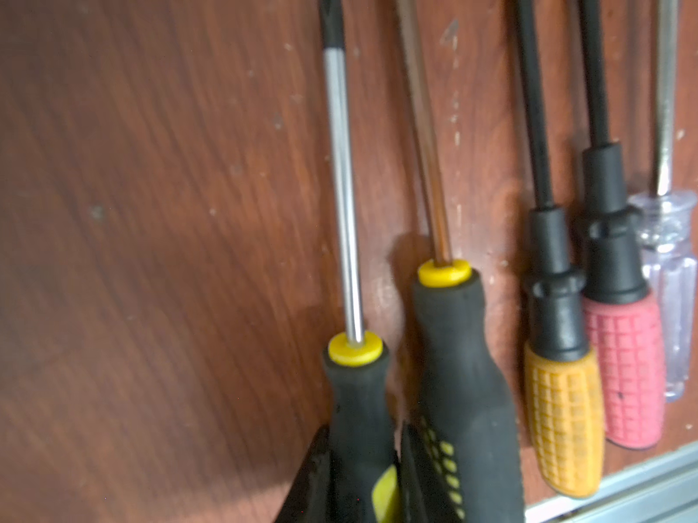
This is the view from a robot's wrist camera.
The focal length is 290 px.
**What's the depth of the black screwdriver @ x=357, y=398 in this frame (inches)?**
2.9 inches

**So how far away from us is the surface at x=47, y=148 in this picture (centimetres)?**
6.7 centimetres

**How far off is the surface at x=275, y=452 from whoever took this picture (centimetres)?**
9.6 centimetres

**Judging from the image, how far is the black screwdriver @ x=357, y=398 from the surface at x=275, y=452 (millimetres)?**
44 millimetres

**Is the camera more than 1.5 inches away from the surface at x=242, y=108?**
yep

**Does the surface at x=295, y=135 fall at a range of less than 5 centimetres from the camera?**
nope

